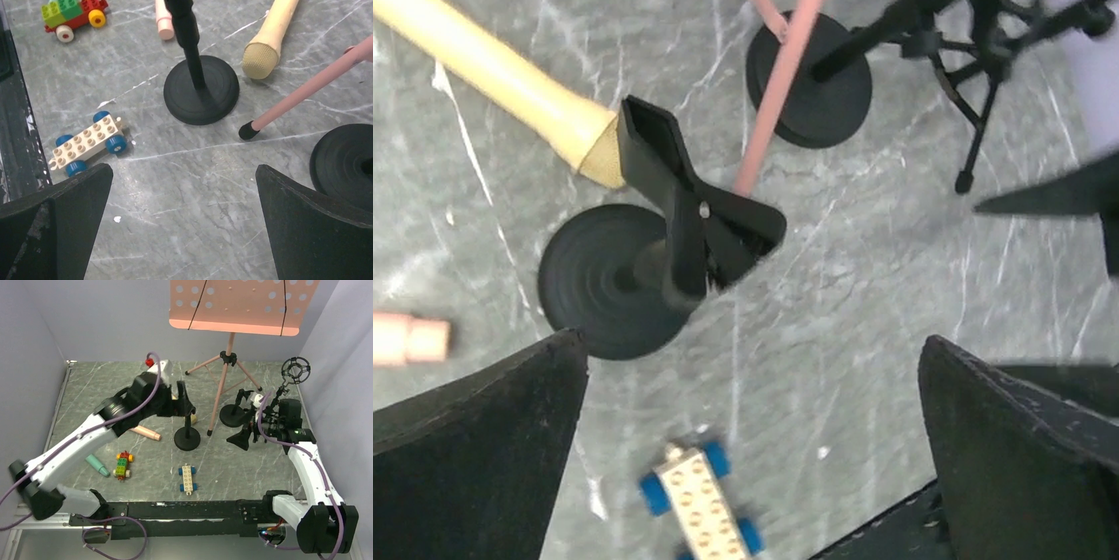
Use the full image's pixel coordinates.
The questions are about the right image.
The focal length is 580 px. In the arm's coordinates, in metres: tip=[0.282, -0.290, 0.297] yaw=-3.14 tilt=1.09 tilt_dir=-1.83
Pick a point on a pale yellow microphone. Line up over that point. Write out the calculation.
Pale yellow microphone: pixel (467, 51)
Spot straight below the gripper: (587, 350)
Offset right in the image ≈ -0.088 m
Offset up in the image ≈ 0.179 m
Image right, in the arm's axes = (cos(yaw), sin(yaw)) = (cos(-3.14), sin(-3.14)) = (-1.000, -0.002)
Image up, in the arm's axes = (-sin(yaw), cos(yaw)) = (0.002, -1.000)
Move = offset right * image right + offset up * image up = -0.088 * (-1.000, -0.002) + 0.179 * (0.002, -1.000) = (0.088, -0.179) m
Target = tip + move = (0.282, -0.290) + (0.088, -0.179) = (0.370, -0.469) m
Distance to move = sqrt(0.088^2 + (-0.179)^2) = 0.199 m
Lined up before moving (within 0.02 m)? 0.199 >= 0.02, so no
